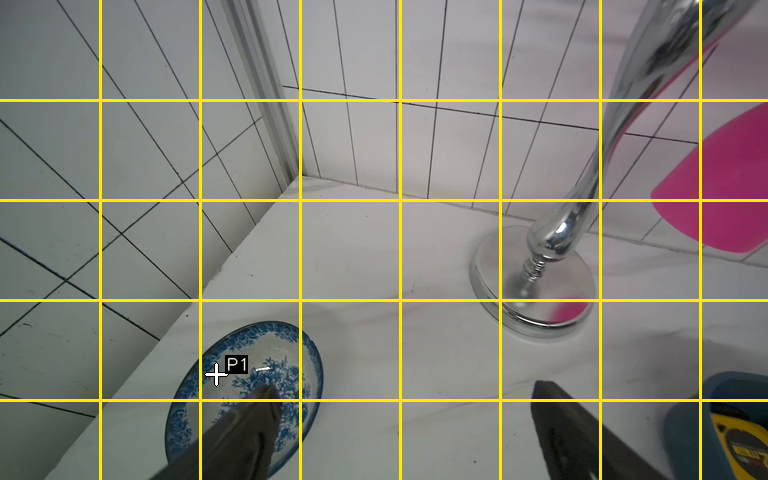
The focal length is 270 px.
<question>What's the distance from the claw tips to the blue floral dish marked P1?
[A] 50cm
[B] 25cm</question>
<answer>B</answer>
